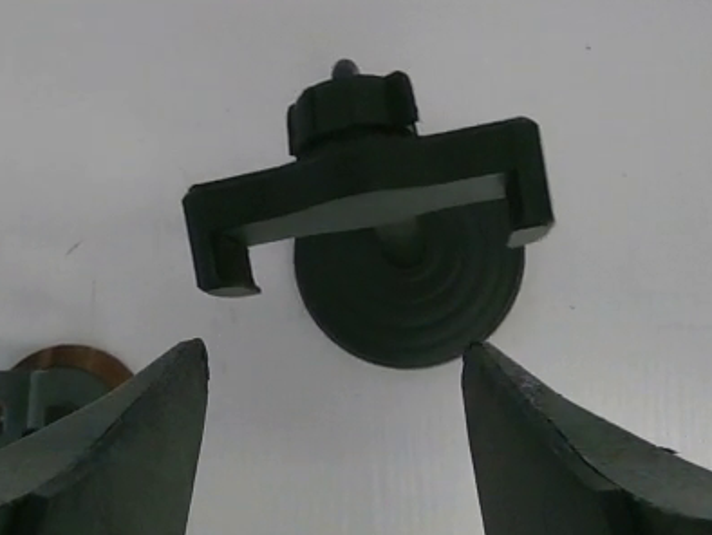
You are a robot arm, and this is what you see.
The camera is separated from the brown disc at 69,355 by 37.0 cm.
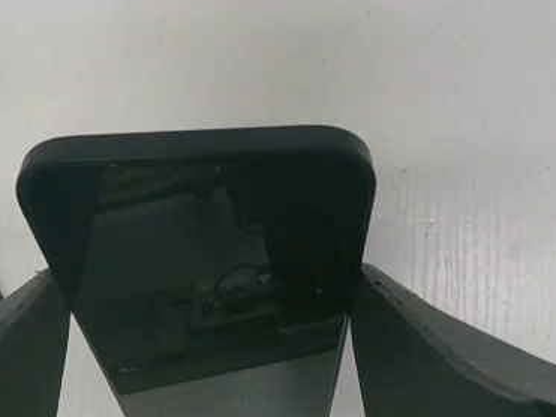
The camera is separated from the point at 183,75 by 28.7 cm.
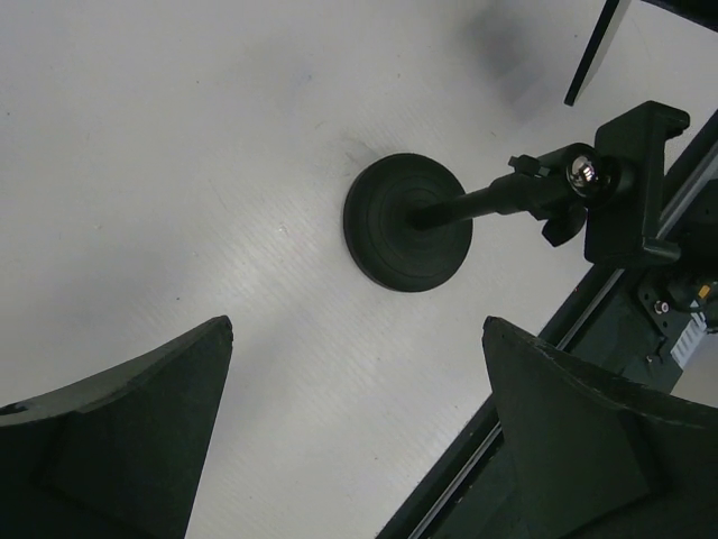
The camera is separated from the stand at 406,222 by 34.5 cm.
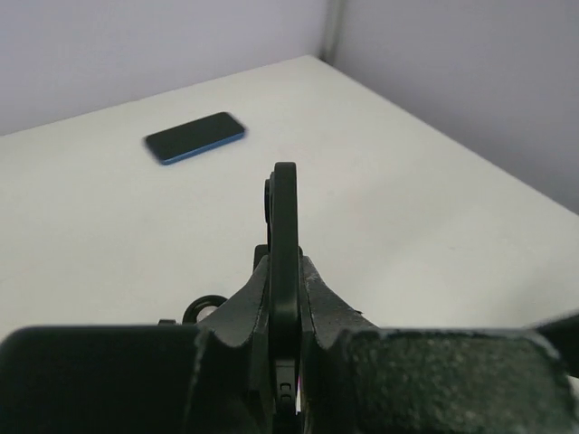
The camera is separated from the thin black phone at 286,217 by 11.2 cm.
